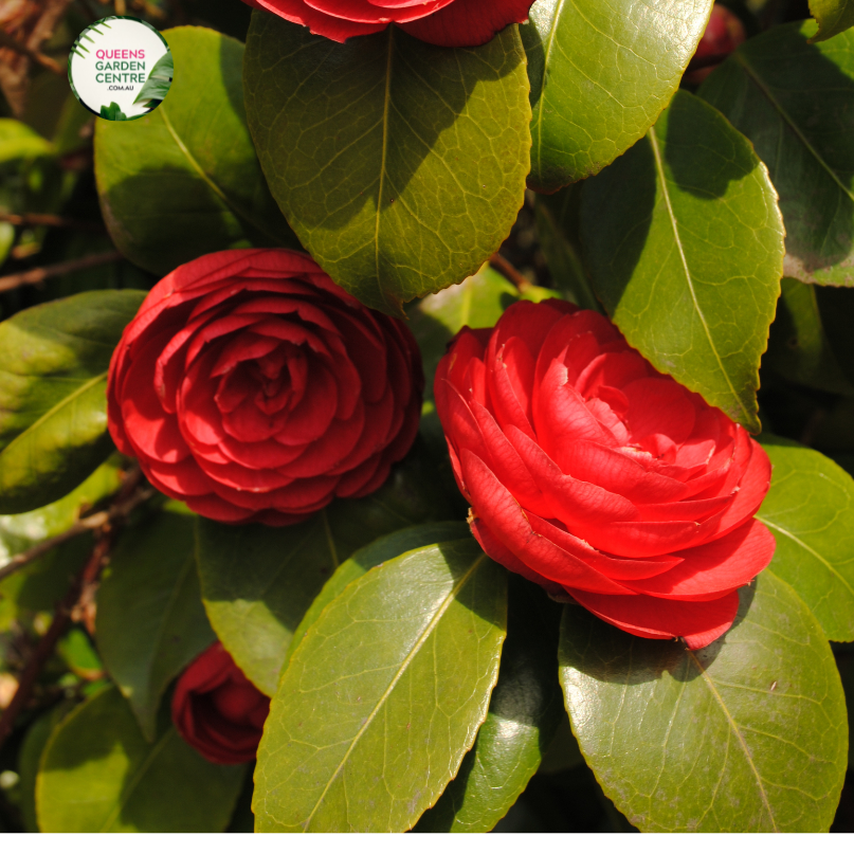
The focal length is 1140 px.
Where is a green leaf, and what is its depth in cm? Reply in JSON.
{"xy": [689, 253], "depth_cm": 25.7}
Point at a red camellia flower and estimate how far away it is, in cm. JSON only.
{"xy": [603, 474], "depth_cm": 23.2}
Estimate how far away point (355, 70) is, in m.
0.23
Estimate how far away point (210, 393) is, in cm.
27.0
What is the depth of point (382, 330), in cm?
26.8
